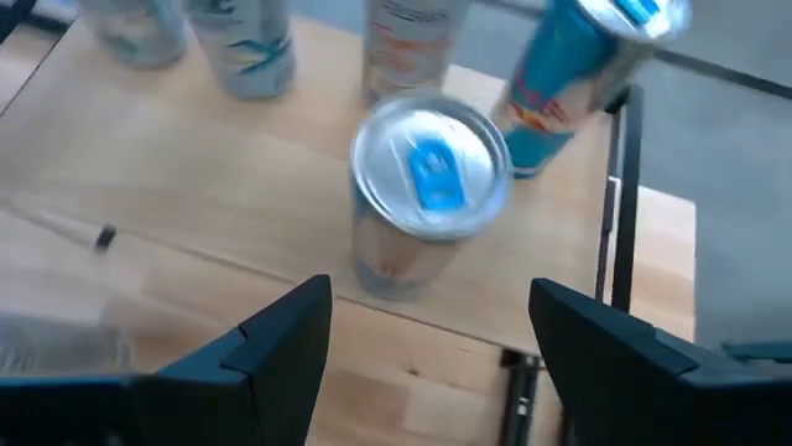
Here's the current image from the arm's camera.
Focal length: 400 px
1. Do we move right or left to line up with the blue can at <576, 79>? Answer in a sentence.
In this image, the blue can at <576, 79> sits on the gripper's right.
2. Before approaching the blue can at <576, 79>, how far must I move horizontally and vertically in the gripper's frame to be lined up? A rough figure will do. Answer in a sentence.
To line the gripper up with the blue can at <576, 79> in its own frame, it should move 0.07 meters to the right and 0.05 meters up.
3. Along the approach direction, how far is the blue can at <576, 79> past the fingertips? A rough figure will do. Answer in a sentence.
To be level with the blue can at <576, 79>, the gripper must still advance 0.11 meters.
